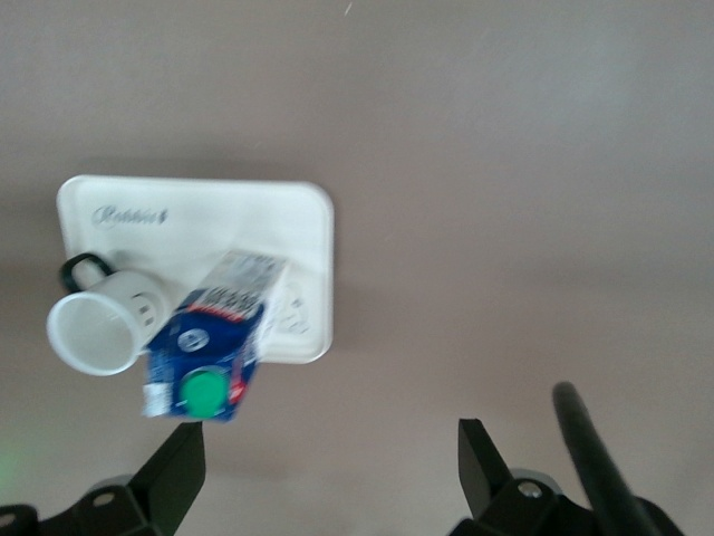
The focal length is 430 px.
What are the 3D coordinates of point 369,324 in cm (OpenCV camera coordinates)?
(1.3, 6.7, 53.0)

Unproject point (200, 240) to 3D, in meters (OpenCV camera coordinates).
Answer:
(-0.184, -0.034, 0.499)

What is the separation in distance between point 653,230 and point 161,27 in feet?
1.848

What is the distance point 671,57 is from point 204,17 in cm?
45.9

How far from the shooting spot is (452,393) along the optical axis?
55.9cm

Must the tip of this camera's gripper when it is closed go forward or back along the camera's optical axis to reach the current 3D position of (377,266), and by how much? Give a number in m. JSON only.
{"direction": "forward", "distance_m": 0.340}

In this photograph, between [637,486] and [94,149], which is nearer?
[94,149]

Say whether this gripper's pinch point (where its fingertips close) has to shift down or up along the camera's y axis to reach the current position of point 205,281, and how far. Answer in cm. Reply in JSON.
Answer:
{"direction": "up", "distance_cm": 4.8}

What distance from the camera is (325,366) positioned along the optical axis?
553 millimetres

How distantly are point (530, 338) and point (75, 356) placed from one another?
0.516 meters

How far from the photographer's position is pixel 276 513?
2.119ft

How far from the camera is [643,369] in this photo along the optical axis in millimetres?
534

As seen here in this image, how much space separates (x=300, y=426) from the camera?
1.926ft

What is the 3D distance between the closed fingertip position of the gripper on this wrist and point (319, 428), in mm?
453

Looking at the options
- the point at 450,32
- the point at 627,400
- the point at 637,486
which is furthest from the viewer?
the point at 637,486

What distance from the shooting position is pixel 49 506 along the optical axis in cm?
66.1

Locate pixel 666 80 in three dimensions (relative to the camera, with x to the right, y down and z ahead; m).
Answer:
(0.304, -0.187, 0.424)

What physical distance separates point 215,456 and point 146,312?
26.3 cm

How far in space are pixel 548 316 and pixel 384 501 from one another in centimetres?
36.0

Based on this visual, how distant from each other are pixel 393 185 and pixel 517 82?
161mm

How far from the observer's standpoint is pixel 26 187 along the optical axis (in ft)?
1.608

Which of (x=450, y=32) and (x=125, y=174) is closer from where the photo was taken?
(x=450, y=32)

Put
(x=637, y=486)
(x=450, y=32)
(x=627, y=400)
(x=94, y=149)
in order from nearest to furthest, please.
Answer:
(x=450, y=32)
(x=94, y=149)
(x=627, y=400)
(x=637, y=486)

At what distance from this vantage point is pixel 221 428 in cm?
59.5

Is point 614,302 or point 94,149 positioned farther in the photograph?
point 614,302

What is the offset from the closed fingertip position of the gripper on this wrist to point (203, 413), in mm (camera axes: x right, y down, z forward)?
(-109, 51, 167)

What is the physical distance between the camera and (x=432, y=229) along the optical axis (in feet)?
1.594
